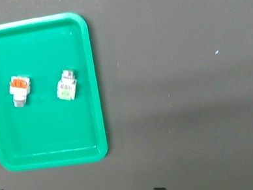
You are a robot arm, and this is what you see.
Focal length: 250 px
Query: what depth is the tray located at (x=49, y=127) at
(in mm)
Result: 581 mm
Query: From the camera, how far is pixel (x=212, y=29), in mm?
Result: 547 mm
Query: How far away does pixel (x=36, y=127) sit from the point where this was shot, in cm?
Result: 57.8 cm
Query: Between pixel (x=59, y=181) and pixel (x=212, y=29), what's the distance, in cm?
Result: 49.8 cm
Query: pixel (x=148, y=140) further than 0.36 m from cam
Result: yes
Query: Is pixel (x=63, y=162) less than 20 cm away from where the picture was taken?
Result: no
